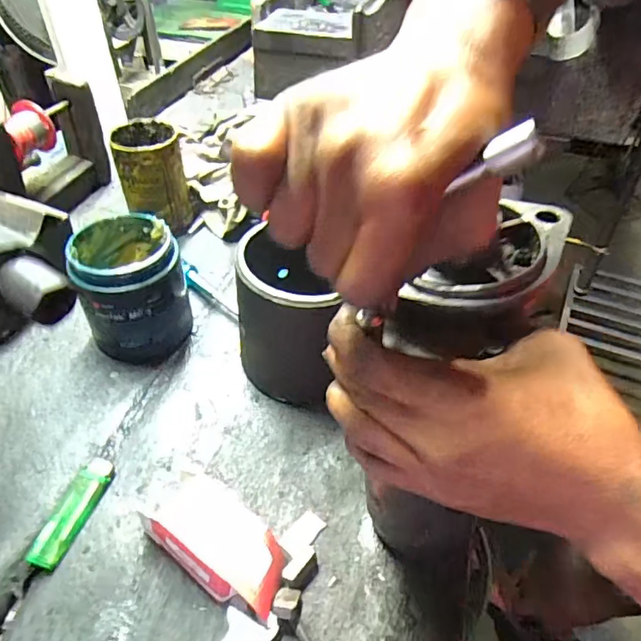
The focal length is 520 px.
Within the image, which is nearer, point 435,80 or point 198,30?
point 435,80

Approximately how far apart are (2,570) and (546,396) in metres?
0.363

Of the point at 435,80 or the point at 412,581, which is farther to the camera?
the point at 412,581

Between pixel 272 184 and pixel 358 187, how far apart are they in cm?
3.5

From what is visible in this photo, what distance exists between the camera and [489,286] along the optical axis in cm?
25.7

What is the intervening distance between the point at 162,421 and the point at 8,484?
118 millimetres

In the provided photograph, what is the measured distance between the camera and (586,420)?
0.212m

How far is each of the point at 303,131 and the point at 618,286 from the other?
157.5 centimetres

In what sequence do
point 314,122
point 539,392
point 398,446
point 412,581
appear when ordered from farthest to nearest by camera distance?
point 412,581 > point 398,446 > point 539,392 > point 314,122

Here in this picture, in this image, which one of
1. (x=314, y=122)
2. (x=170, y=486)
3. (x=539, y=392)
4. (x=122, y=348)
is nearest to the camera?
(x=314, y=122)

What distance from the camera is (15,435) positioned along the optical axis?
0.415 meters

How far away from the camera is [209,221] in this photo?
2.060 feet

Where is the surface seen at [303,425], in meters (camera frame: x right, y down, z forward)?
(-0.014, 0.090, 0.440)

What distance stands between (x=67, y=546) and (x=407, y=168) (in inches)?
13.49

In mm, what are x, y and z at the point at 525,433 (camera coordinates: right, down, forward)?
(83, 45, 208)

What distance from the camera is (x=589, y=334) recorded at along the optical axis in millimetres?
1392

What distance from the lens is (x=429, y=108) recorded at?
184 millimetres

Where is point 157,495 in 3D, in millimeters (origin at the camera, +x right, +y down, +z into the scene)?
(-123, 132, 389)

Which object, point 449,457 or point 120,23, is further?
point 120,23

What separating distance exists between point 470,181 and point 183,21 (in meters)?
1.484

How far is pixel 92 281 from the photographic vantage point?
411 millimetres

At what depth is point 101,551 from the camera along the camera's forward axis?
35.8 centimetres

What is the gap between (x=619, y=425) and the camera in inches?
8.35
